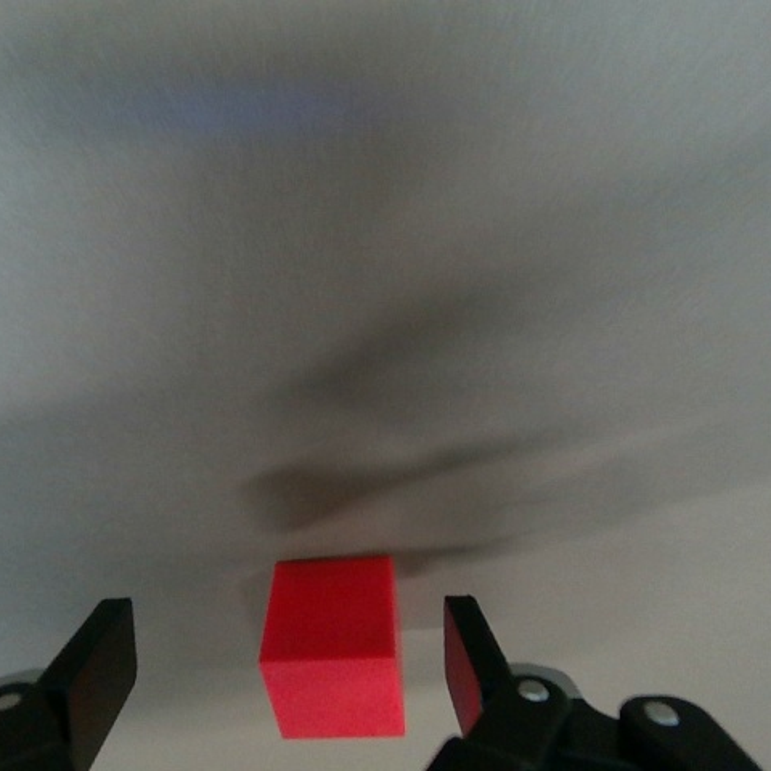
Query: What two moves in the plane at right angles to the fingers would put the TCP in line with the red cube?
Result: right: 1.1 centimetres / down: 0.8 centimetres
